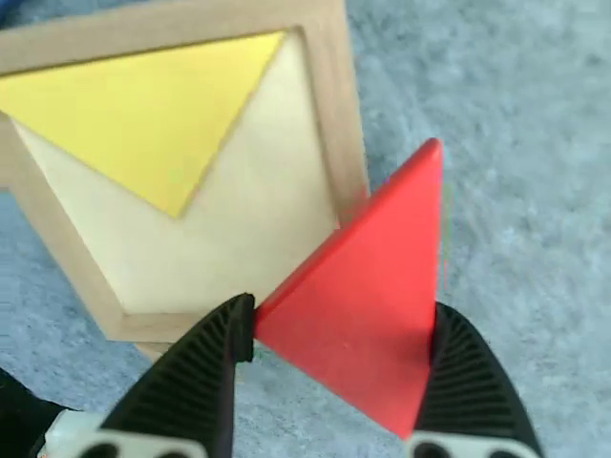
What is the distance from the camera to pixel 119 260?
16.7cm

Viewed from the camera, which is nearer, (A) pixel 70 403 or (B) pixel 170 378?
(B) pixel 170 378

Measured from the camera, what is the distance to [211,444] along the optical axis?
7.7cm

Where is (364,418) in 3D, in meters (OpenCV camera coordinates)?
(0.023, 0.093, 0.211)

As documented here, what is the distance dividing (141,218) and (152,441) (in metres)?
0.095

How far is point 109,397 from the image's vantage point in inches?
9.32

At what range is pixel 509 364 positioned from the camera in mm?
172

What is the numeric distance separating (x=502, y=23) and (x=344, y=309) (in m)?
0.078

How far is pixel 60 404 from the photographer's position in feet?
0.814

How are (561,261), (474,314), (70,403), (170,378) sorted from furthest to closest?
(70,403)
(474,314)
(561,261)
(170,378)

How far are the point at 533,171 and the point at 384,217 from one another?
55 mm

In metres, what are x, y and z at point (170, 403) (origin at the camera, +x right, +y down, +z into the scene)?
(-0.028, 0.033, 0.083)

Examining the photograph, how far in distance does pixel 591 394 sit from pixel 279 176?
15.5cm

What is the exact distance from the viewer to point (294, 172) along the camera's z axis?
131mm

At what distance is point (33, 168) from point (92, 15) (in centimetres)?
6.0

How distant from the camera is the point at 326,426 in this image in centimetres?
22.1

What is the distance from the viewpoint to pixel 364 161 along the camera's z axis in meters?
0.124

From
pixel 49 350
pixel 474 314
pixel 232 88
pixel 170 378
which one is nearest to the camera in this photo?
pixel 170 378

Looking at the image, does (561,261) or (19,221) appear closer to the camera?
(561,261)

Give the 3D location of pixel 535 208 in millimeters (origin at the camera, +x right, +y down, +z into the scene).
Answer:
(65, -6, 129)

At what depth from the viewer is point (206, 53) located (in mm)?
108

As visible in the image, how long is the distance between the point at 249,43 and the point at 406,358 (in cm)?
9.0

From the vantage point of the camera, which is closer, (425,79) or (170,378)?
(170,378)
